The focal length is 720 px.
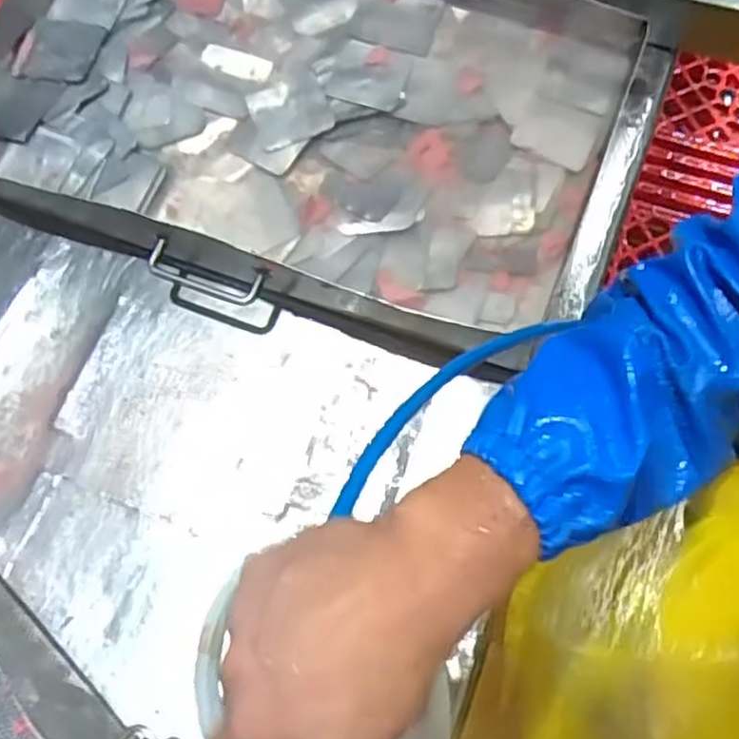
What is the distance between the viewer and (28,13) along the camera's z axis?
83.5 centimetres

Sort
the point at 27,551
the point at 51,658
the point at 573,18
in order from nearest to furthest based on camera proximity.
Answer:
the point at 51,658
the point at 27,551
the point at 573,18

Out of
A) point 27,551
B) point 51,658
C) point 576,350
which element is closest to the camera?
point 576,350

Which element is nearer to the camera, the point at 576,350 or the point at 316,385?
the point at 576,350

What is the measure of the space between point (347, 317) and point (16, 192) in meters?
0.364

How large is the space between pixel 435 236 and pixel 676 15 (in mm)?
376

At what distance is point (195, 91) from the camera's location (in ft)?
2.646

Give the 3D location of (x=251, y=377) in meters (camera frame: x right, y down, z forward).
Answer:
(-0.121, 0.007, 0.758)

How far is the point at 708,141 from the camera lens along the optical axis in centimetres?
144.6

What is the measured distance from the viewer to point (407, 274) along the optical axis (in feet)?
2.426

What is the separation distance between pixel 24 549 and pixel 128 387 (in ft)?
0.578

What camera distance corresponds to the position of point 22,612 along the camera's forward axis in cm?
68.2

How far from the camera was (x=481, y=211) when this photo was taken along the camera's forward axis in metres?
0.739

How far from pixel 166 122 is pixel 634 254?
3.015 feet

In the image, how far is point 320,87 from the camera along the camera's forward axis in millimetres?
791

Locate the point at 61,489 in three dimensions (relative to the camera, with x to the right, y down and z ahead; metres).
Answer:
(-0.297, 0.115, 0.726)

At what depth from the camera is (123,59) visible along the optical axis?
816mm

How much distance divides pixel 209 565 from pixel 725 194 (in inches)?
49.20

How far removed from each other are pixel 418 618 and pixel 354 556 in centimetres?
3.7

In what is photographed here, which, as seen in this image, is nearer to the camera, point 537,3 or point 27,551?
point 27,551

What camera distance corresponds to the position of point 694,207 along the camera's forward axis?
55.27 inches

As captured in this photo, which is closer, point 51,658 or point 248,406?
point 51,658

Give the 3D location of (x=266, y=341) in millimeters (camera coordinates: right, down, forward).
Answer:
(-107, -30, 769)
